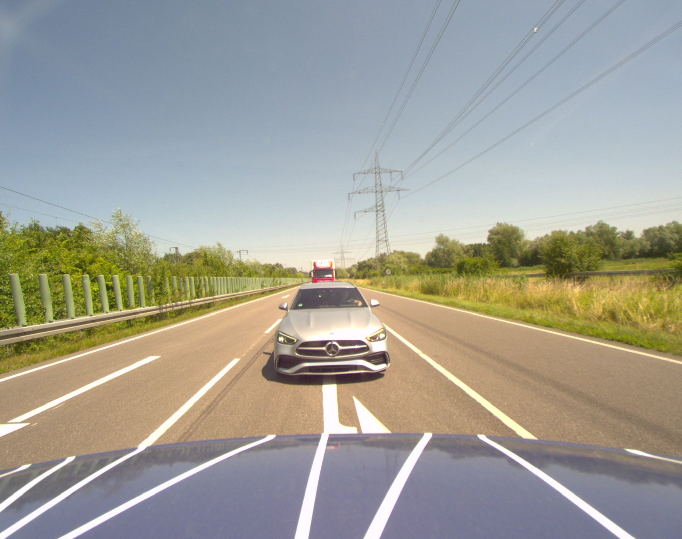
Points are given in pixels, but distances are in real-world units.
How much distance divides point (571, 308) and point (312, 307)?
9118 mm

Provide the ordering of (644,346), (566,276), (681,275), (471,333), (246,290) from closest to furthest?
(644,346)
(471,333)
(681,275)
(566,276)
(246,290)

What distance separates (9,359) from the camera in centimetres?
610

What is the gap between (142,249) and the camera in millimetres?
16422

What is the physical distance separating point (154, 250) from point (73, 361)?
39.7 feet

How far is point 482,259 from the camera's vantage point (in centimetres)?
3391

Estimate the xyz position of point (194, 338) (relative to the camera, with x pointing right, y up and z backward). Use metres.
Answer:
(-4.45, -2.08, -8.85)

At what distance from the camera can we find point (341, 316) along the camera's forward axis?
574 centimetres

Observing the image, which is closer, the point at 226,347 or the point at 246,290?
the point at 226,347

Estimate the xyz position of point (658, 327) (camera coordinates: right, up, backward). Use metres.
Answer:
(7.92, -1.47, -8.01)

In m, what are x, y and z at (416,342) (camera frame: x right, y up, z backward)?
(1.82, -1.81, -7.54)

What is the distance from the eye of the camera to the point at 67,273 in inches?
435

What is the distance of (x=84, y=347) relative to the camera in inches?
298

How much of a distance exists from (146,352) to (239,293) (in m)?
17.4

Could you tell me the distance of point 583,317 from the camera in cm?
994

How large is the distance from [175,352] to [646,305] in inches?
496

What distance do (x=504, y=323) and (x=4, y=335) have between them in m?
13.8

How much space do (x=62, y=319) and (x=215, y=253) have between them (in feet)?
76.2

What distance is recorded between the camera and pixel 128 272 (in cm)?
1451

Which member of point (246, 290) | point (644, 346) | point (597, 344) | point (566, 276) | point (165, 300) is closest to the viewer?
point (644, 346)

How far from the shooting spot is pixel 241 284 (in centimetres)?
2509

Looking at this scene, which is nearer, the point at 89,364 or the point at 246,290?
the point at 89,364

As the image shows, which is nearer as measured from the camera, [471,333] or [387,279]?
[471,333]
